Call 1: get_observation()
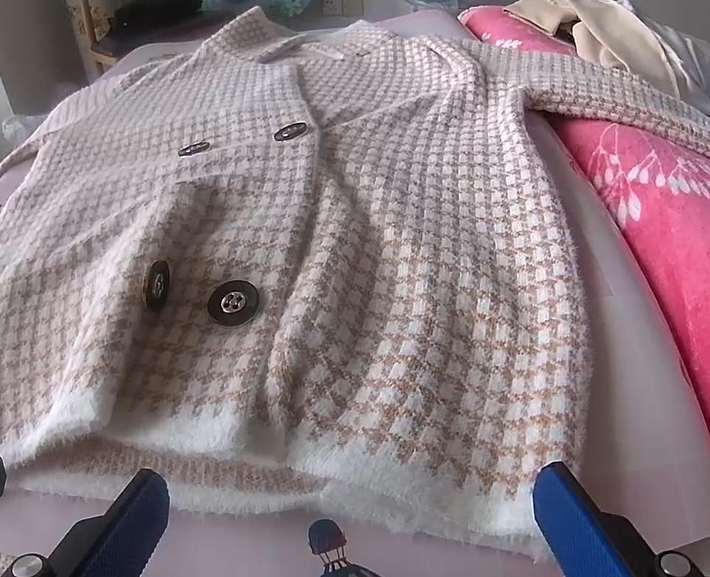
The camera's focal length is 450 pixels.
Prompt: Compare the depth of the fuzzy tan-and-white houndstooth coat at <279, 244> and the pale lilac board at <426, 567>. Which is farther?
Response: fuzzy tan-and-white houndstooth coat

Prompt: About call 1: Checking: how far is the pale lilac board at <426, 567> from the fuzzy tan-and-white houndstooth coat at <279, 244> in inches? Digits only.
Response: 7.1

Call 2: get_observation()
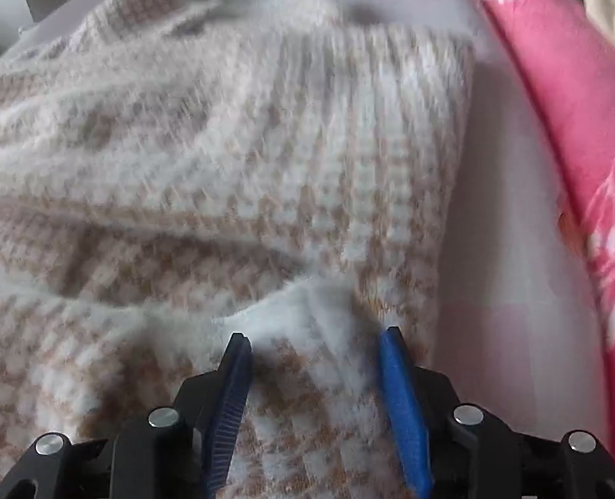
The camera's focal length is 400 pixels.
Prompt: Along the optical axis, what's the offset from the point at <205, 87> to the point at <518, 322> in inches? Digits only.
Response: -2.8

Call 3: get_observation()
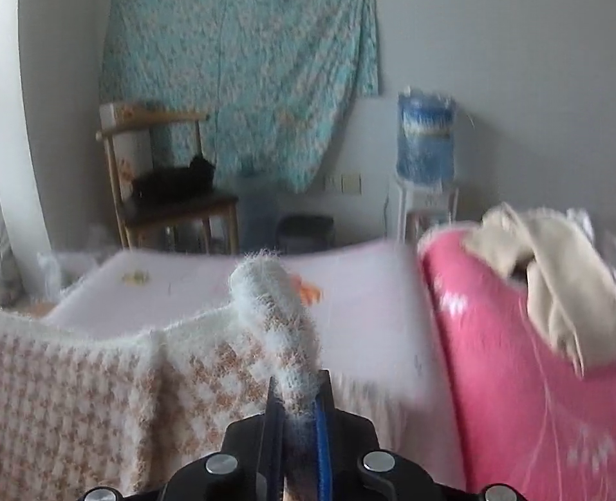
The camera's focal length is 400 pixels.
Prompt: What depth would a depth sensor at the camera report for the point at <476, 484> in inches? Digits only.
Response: 10.6

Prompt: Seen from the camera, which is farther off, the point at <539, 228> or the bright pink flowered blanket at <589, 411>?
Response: point at <539, 228>

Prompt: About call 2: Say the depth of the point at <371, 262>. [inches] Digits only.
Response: 5.2

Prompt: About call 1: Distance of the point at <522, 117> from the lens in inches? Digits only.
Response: 13.0

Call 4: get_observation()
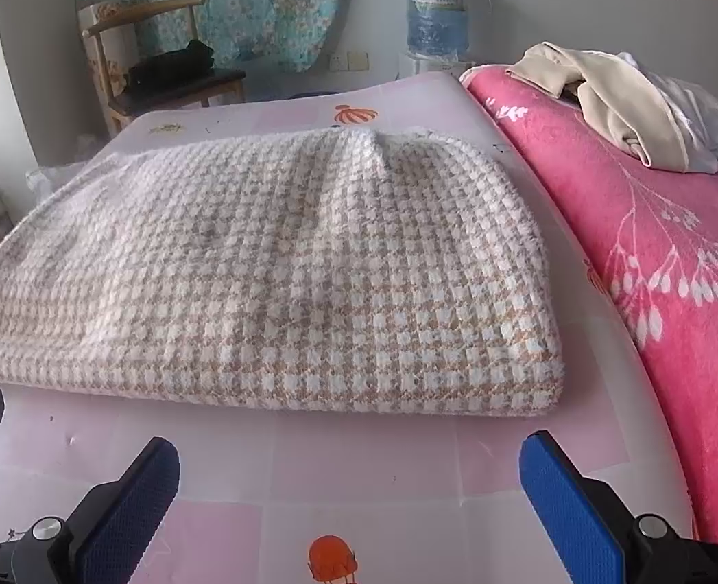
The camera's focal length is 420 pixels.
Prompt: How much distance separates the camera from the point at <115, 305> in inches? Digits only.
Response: 9.4

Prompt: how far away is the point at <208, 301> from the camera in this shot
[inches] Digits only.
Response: 9.0

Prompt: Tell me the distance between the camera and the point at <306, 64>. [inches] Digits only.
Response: 63.7

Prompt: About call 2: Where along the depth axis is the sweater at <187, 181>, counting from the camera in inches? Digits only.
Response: 6.1

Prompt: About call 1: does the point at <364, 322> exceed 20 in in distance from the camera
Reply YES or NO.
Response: NO.

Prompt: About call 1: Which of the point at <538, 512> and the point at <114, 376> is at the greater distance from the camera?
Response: point at <114, 376>

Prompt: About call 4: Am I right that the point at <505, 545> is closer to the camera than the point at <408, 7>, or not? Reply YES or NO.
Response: YES.

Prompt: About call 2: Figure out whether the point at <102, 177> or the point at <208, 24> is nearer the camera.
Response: point at <102, 177>

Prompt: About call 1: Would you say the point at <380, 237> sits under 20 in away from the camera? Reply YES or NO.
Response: YES.

